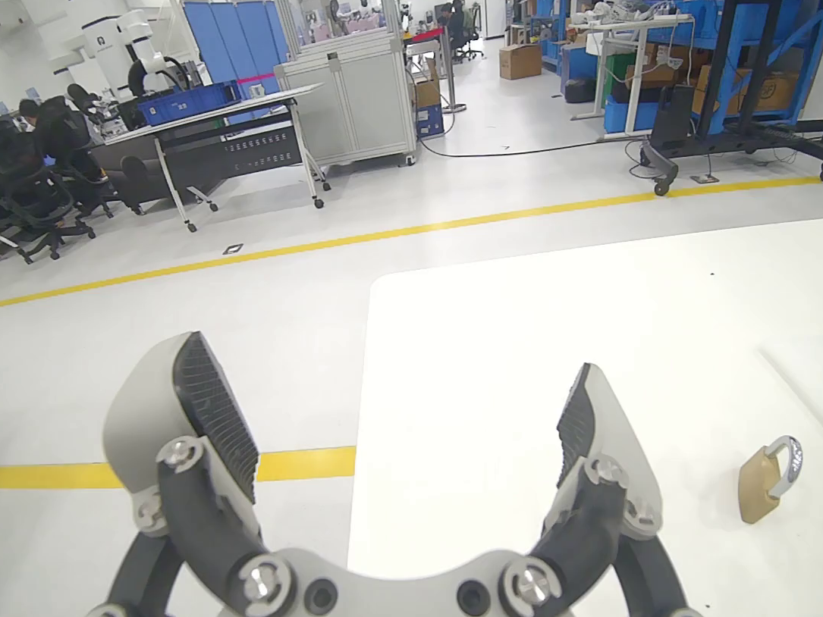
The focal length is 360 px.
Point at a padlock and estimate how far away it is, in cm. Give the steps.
Location: (764, 486)
Opposite edges: (748, 459), (783, 494)
Apparent size = √((783 − 748)² + (494 − 459)²) = 49 px
True size ≈ 3.2 cm
Distance from the camera = focal length × true size ÷ apparent size = 360 × 3.2 ÷ 49 = 23.5 cm
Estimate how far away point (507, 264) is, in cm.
48.5
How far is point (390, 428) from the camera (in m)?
0.341
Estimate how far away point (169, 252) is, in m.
2.656
